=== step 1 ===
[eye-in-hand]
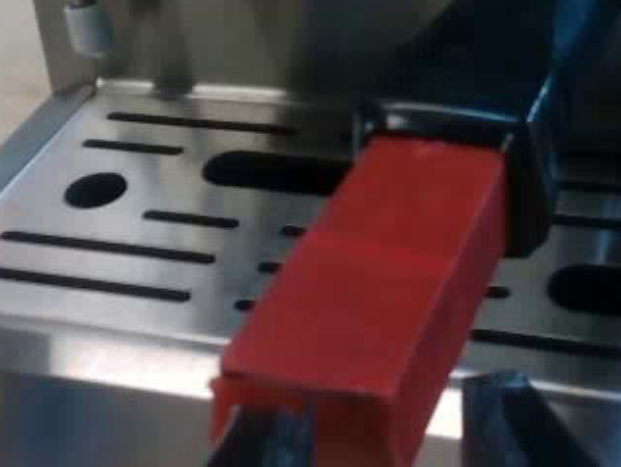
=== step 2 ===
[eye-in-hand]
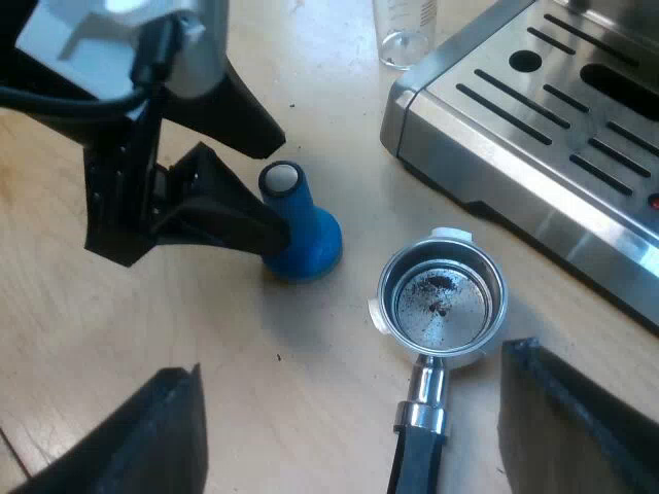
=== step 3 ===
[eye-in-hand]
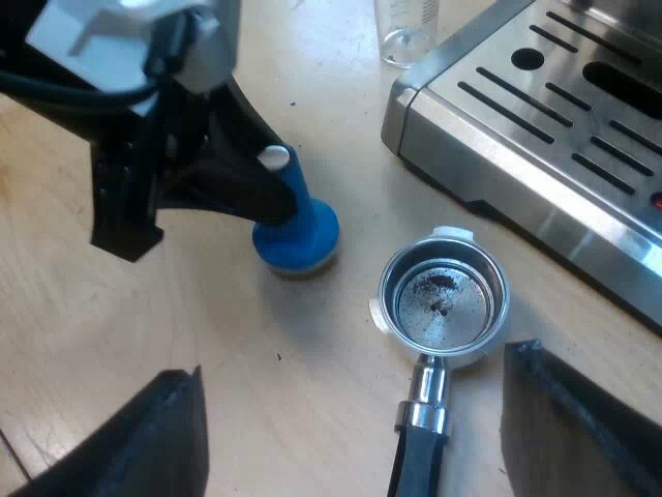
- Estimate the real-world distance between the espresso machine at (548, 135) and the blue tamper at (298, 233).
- ~14cm
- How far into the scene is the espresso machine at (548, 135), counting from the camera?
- ~34cm
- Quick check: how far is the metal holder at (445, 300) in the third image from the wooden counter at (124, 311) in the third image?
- ~19cm
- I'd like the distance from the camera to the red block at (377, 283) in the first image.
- ~14cm
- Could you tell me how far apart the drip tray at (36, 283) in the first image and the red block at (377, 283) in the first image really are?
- ~20cm
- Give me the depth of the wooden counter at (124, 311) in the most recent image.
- ~38cm
